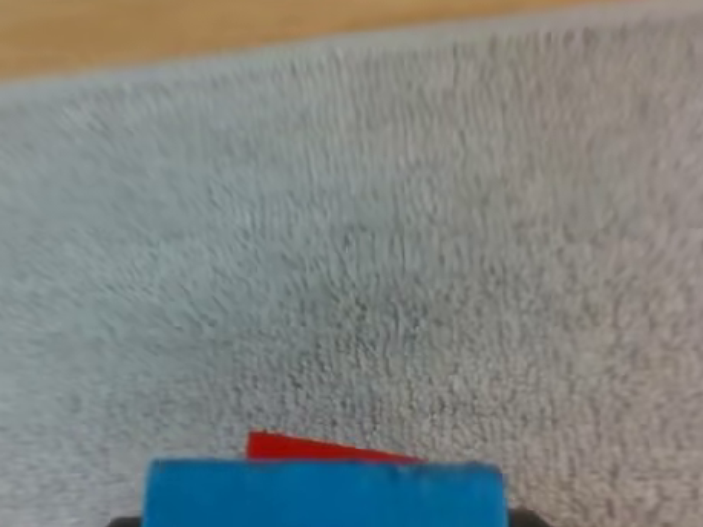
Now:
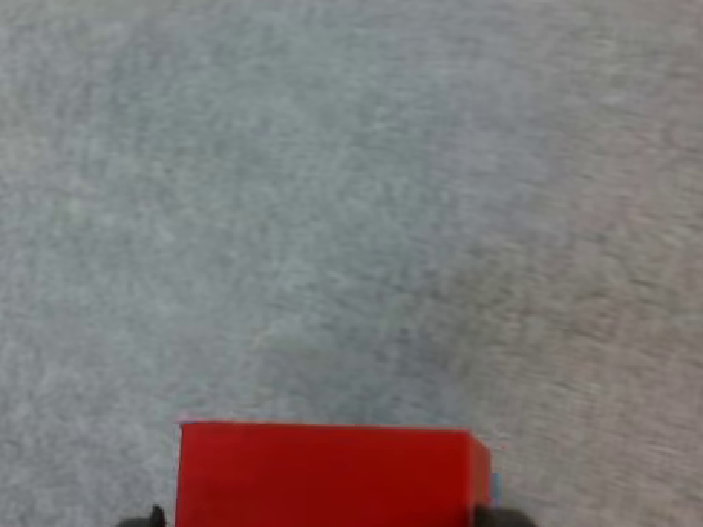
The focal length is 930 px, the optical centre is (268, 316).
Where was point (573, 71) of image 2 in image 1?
out of view
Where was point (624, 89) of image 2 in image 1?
out of view
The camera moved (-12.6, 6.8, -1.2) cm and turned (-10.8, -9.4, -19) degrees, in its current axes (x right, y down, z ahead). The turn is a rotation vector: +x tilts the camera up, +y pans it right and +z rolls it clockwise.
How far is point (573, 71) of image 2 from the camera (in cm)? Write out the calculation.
Same point in image 1: out of view, so can't triangulate
Depth ≈ 24.7 cm
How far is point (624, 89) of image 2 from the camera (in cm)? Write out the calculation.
Same point in image 1: out of view, so can't triangulate
Depth ≈ 24.3 cm
